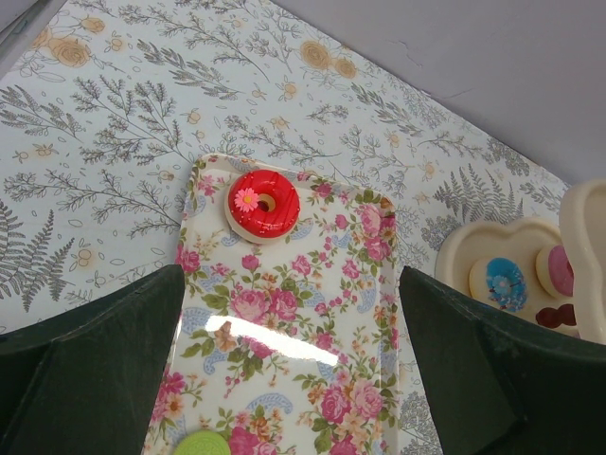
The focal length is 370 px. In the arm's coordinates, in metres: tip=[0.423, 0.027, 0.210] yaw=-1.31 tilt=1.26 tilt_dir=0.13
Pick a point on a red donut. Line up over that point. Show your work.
Red donut: at (261, 199)
Where the gripper would land: (209, 324)
Gap right in the picture ~ 0.031 m
Gap up in the picture ~ 0.106 m
Picture right, in the arm's axes = (cos(yaw), sin(yaw)) = (cos(-1.31), sin(-1.31)) = (0.258, -0.966)
Picture up, in the arm's axes = (-sin(yaw), cos(yaw)) = (0.966, 0.258)
Move = gap right * picture right + gap up * picture up = 0.031 * (0.258, -0.966) + 0.106 * (0.966, 0.258) = (0.110, -0.003) m
Target = tip + move = (0.423, 0.027) + (0.110, -0.003) = (0.533, 0.024) m
Length of the move = sqrt(0.110**2 + (-0.003)**2) = 0.110 m
Lined up before the move (within 0.02 m)? 0.110 >= 0.02, so no
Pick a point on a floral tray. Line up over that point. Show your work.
Floral tray: at (282, 362)
Where the gripper would land: (209, 324)
Gap right in the picture ~ 0.066 m
Gap up in the picture ~ -0.029 m
Picture right, in the arm's axes = (cos(yaw), sin(yaw)) = (cos(-1.31), sin(-1.31)) = (0.258, -0.966)
Picture up, in the arm's axes = (-sin(yaw), cos(yaw)) = (0.966, 0.258)
Move = gap right * picture right + gap up * picture up = 0.066 * (0.258, -0.966) + (-0.029) * (0.966, 0.258) = (-0.011, -0.071) m
Target = tip + move = (0.423, 0.027) + (-0.011, -0.071) = (0.412, -0.044) m
Length of the move = sqrt((-0.011)**2 + (-0.071)**2) = 0.072 m
Lined up before the move (within 0.02 m)? 0.072 >= 0.02, so no
